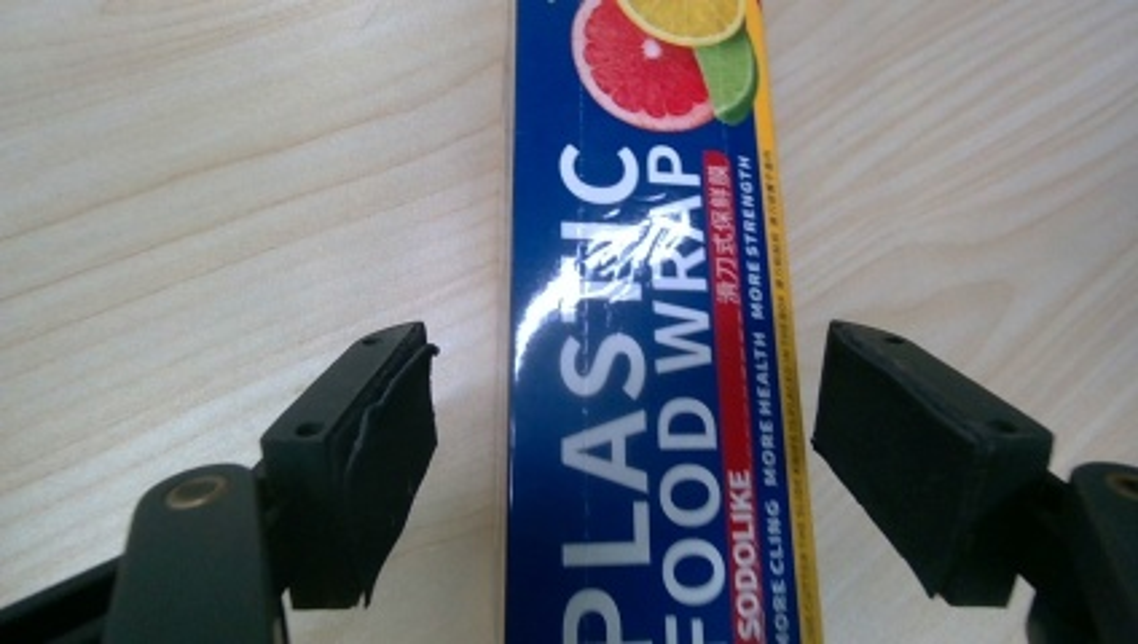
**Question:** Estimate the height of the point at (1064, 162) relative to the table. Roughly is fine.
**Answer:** 0.00 meters

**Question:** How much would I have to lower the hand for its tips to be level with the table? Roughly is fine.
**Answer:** 0.04 meters

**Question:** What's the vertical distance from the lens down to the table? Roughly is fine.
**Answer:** 0.14 meters

